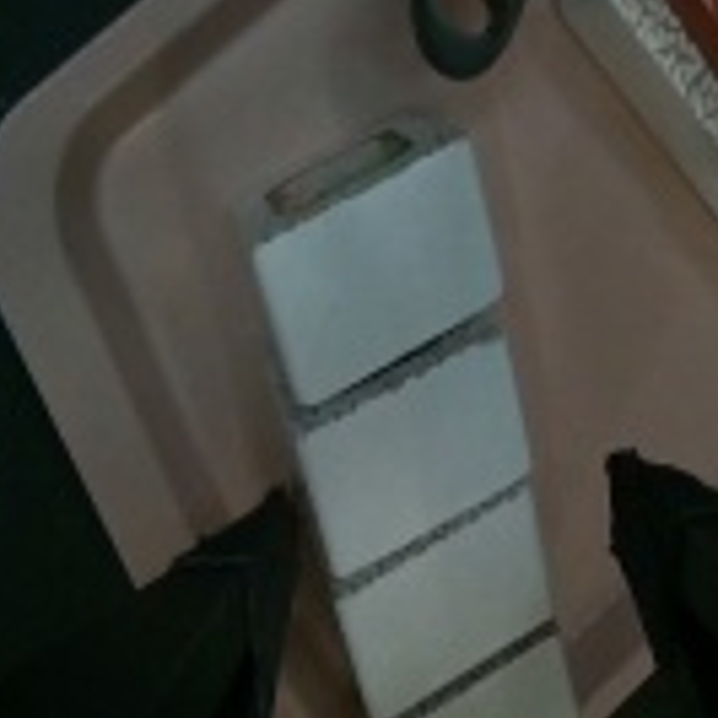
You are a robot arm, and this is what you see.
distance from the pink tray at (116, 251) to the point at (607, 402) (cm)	10.3
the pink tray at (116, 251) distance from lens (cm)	15.6
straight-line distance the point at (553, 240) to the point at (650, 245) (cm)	2.2
